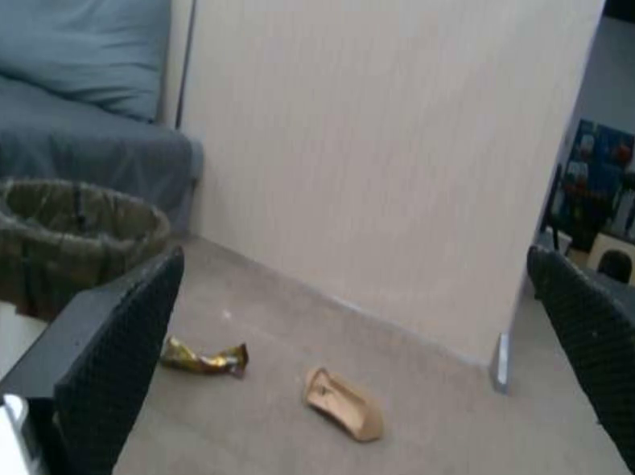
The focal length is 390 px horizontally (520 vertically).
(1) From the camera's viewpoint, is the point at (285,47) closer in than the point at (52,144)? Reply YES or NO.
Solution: NO
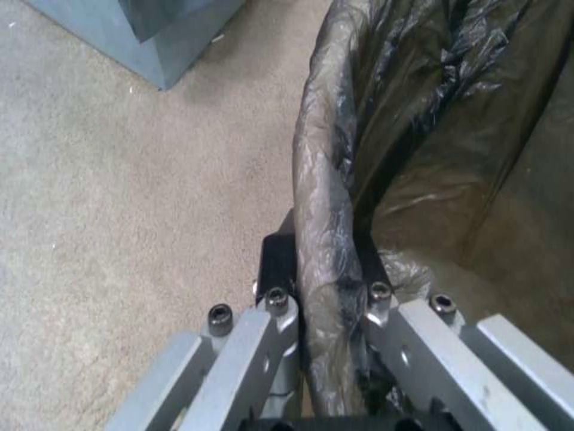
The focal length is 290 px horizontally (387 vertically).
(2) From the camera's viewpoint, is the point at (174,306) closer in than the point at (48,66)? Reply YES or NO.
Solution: YES
